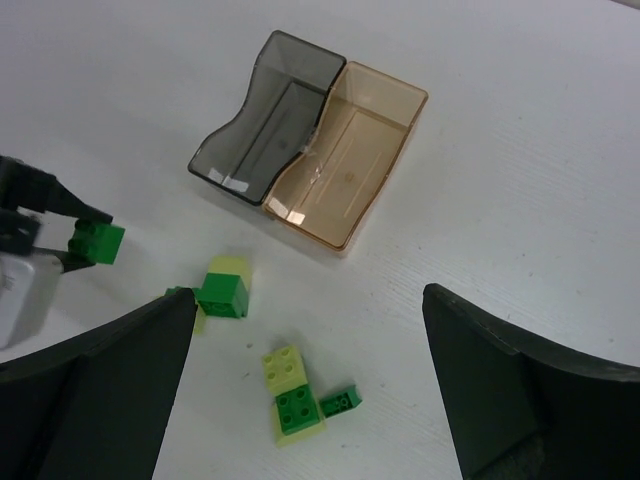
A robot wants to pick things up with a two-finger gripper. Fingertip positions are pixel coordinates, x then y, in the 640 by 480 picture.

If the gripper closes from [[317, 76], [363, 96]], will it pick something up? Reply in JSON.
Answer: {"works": false, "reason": "off_balance"}

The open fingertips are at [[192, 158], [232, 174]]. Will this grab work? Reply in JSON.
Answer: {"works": false, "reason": "off_balance"}

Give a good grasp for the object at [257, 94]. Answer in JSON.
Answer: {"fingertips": [[297, 127], [338, 154]]}

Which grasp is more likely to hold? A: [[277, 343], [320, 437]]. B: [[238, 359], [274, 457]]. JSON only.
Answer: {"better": "A", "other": "slips"}

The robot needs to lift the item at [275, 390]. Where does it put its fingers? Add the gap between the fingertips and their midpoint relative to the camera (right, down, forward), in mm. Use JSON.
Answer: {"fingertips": [[282, 341], [316, 440]], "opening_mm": 90, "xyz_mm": [-21, 132, 353]}

